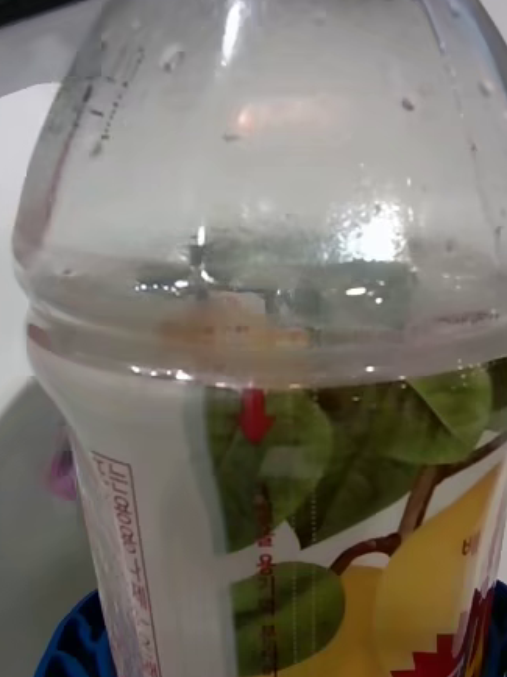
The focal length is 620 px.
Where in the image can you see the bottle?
(303,390)

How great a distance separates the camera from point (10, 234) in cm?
62.1

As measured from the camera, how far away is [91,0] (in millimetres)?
2149

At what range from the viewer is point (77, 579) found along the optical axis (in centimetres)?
32.2

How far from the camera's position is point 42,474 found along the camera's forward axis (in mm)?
292

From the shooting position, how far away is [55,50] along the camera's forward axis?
78.46 inches

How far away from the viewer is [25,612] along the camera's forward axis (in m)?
0.270

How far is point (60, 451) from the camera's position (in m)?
0.300
